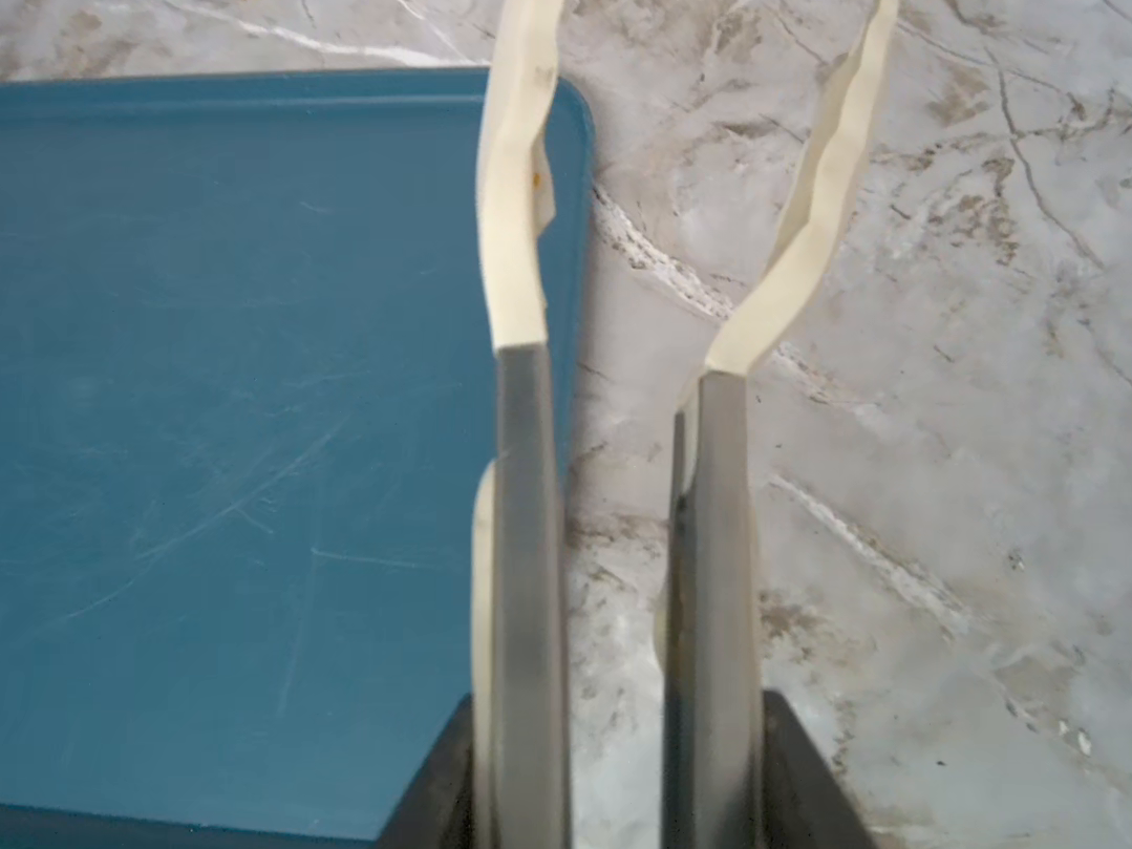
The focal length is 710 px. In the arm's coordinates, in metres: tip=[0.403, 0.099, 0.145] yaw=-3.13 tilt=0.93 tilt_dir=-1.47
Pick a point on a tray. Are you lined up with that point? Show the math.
Tray: at (67, 412)
Where the gripper would land if lowered straight down: (614, 730)
Error right in the image ≈ -0.220 m
Error up in the image ≈ 0.096 m
Image right, in the arm's axes = (cos(yaw), sin(yaw)) = (cos(-3.13), sin(-3.13)) = (-1.000, -0.012)
Image up, in the arm's axes = (-sin(yaw), cos(yaw)) = (0.012, -1.000)
Move = error right * image right + error up * image up = -0.220 * (-1.000, -0.012) + 0.096 * (0.012, -1.000) = (0.221, -0.093) m
New position = tip + move = (0.403, 0.099) + (0.221, -0.093) = (0.624, 0.006) m
Distance to move = sqrt(0.221^2 + (-0.093)^2) = 0.240 m
Lined up (within 0.02 m)? 0.240 >= 0.02, so no
